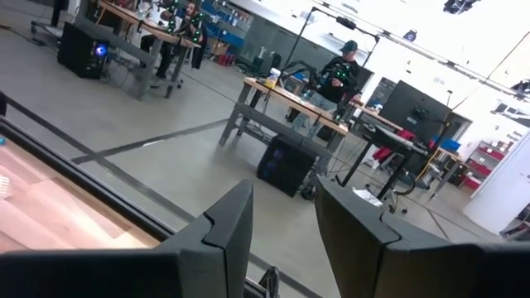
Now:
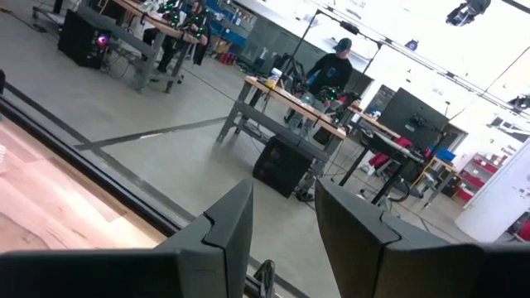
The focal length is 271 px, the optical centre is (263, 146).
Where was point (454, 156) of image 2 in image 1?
[459, 145]
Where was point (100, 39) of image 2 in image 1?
[99, 49]
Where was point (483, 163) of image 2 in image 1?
[489, 150]
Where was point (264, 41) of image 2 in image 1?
[262, 41]
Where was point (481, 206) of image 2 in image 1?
[489, 194]
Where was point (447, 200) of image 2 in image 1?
[454, 190]
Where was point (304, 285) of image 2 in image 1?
[313, 283]
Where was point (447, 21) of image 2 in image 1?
[445, 9]
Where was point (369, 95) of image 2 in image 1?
[370, 88]
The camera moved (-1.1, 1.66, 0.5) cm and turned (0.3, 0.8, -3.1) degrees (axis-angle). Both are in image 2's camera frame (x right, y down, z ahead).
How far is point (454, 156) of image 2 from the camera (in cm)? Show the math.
Same point in image 1: (459, 145)
Lens distortion: small
Without the rotation = (459, 145) rotated by (-0.3, -0.8, 3.1) degrees = (453, 157)
Parallax in x = 453 − 454 = -1 px, too small to triangulate
Depth ≈ 427.6 cm
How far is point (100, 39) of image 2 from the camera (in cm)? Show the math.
Same point in image 1: (99, 49)
Lens distortion: small
Without the rotation = (99, 49) rotated by (-0.3, -0.8, 3.1) degrees = (100, 41)
Parallax in y = 41 − 39 = 2 px, too small to triangulate
Depth ≈ 299.6 cm
